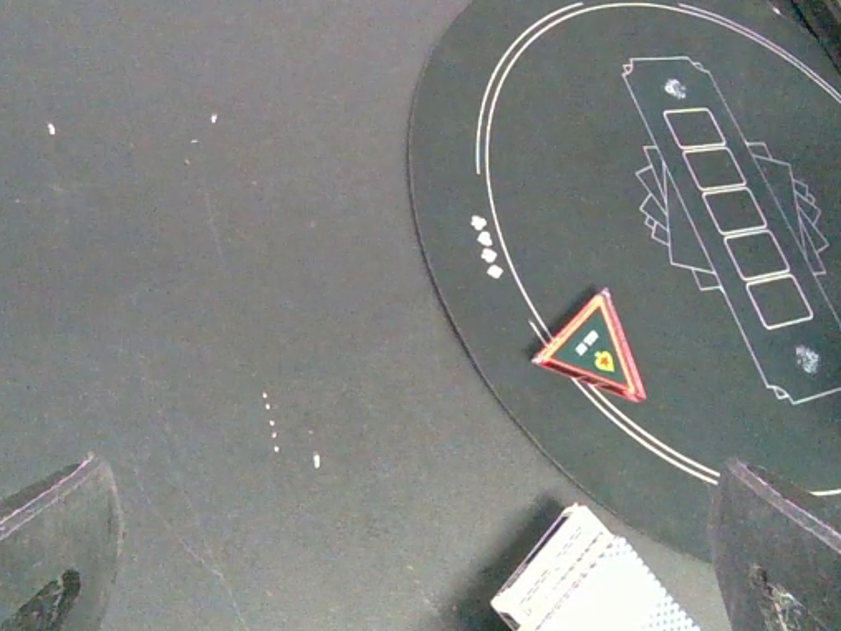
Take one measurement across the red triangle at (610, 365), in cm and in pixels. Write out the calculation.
Physical size ≈ 6.2 cm
Edges: (567, 322), (643, 399)
Apparent size = √((643 - 567)² + (399 - 322)²) = 108 px
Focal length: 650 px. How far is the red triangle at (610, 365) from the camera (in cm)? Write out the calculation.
Depth = focal length × physical size / apparent size = 650 × 6.2 / 108 = 37.3 cm
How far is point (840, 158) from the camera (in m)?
0.522
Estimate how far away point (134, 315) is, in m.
0.321
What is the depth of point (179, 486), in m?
0.296
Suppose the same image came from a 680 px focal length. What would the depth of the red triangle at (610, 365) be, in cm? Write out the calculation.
Depth = focal length × physical size / apparent size = 680 × 6.2 / 108 = 39.0 cm
